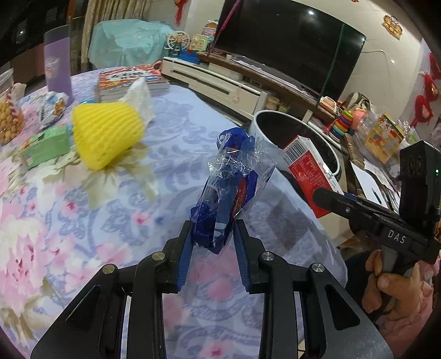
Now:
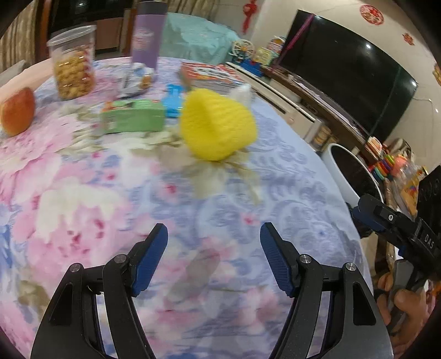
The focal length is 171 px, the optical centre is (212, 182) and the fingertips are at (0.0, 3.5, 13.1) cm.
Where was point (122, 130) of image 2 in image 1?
[39, 162]
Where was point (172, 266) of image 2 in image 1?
[78, 275]
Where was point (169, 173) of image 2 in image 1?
[70, 191]
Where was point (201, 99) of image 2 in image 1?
[74, 116]
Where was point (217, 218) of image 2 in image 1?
[109, 224]
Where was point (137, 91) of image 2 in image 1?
[53, 119]
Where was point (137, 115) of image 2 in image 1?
[46, 145]
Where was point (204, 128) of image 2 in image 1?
[82, 142]
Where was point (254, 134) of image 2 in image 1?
[137, 129]
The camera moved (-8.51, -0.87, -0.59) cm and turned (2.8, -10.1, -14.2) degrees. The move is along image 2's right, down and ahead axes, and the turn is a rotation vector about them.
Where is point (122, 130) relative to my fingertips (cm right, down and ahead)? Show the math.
Same point in image 1: (39, 162)
Lens distortion: too large to triangulate
Estimated depth ~ 18.9 cm
Right of the camera ~ -11.4 cm
Down from the camera ~ -6.5 cm
From the fingertips = (right, down, depth) - fingertips = (-11.4, -6.5, 18.9) - (0.0, 3.5, 13.1) = (-11.4, -10.0, 5.8) cm
If I closed now, would that point be between the fingertips? no
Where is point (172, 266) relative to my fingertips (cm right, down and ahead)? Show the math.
Same point in image 1: (78, 275)
Lens distortion: too large to triangulate
Estimated depth ~ 12.1 cm
Right of the camera ~ -3.2 cm
Down from the camera ~ 6.7 cm
From the fingertips = (right, down, depth) - fingertips = (-3.2, 6.7, 12.1) - (0.0, 3.5, 13.1) = (-3.2, 3.2, -1.0) cm
If I closed now, would that point be between the fingertips? no
